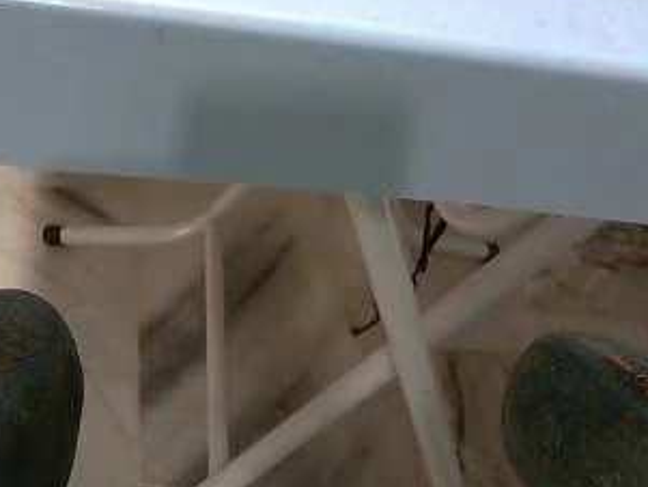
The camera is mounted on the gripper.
Estimate how far from the lens point (24, 190) is. [cm] Number only.
106

How far apart, point to point, are point (117, 54) and point (242, 358) (cm)? Number only.
82

What distance separates point (117, 54) from the camera (cm)? Number only.
16

depth check: point (29, 444) vs point (16, 199), which is farther
point (16, 199)

Give me the depth of point (261, 110). [cm] Number only.
17

